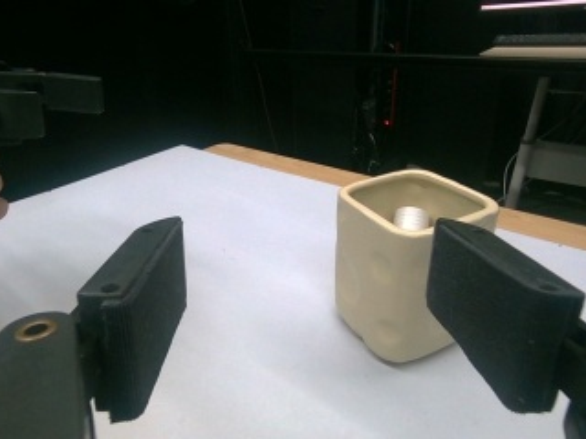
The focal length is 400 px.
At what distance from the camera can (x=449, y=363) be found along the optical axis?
279 mm

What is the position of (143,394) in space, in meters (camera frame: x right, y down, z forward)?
(-0.029, 0.033, 0.074)

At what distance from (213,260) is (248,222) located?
0.276ft

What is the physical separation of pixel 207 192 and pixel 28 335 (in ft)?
1.60

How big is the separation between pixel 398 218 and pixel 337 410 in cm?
14.5

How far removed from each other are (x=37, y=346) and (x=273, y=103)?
1.68 meters

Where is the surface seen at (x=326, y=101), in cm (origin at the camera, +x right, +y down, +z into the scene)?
(14.1, -50.2, 170.4)

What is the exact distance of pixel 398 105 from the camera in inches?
84.87

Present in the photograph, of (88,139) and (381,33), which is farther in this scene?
(381,33)

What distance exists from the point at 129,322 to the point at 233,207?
440 millimetres

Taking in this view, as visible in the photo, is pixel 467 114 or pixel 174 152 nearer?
pixel 174 152

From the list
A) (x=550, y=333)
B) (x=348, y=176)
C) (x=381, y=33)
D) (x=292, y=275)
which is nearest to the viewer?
(x=550, y=333)

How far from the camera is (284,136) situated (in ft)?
5.59

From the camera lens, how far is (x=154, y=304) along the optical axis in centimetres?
8.0

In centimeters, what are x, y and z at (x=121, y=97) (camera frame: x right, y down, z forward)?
(-56.7, -40.4, 127.6)

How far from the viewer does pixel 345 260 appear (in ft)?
0.91

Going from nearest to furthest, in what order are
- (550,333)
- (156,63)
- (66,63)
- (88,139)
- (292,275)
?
(550,333) → (292,275) → (66,63) → (88,139) → (156,63)

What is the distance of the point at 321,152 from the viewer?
1.79m

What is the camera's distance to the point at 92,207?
508 mm

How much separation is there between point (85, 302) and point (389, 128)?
2.29 m

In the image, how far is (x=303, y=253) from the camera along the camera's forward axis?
40.6cm

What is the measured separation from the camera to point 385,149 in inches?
88.89

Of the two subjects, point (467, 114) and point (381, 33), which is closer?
point (467, 114)
